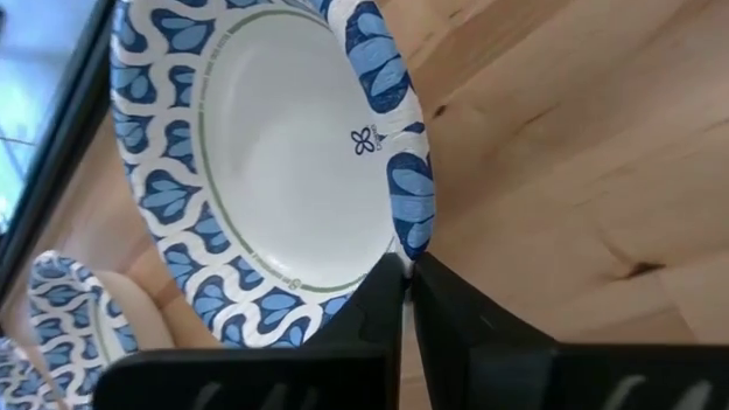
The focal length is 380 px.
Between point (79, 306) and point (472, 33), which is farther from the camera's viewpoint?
point (79, 306)

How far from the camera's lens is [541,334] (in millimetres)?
60

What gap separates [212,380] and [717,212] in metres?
0.148

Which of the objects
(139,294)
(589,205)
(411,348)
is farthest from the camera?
(139,294)

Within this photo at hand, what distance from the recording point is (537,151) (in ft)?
0.453

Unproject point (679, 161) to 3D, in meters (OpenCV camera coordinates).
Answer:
(0.101, -0.014, 0.117)

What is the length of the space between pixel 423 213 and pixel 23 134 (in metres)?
0.417

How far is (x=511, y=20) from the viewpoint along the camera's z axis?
5.25 inches

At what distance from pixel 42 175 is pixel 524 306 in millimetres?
398

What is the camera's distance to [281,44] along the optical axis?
15.5cm

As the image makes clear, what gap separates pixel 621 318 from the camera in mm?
135

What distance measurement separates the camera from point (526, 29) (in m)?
0.131

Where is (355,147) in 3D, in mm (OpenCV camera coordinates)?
(-4, -24, 158)

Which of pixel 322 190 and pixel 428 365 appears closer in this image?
pixel 428 365

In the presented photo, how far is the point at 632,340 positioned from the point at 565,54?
4.15 inches

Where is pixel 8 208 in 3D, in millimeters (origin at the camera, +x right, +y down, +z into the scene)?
(-369, 4, 399)

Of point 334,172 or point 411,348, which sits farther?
point 411,348

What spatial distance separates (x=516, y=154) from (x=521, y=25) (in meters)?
0.046

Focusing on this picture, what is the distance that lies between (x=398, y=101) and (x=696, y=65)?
0.095m

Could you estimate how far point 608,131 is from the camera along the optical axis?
4.92 inches

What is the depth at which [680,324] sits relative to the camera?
0.412ft

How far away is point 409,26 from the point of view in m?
0.153

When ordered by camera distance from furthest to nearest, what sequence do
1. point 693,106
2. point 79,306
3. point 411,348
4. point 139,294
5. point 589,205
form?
1. point 79,306
2. point 139,294
3. point 411,348
4. point 589,205
5. point 693,106
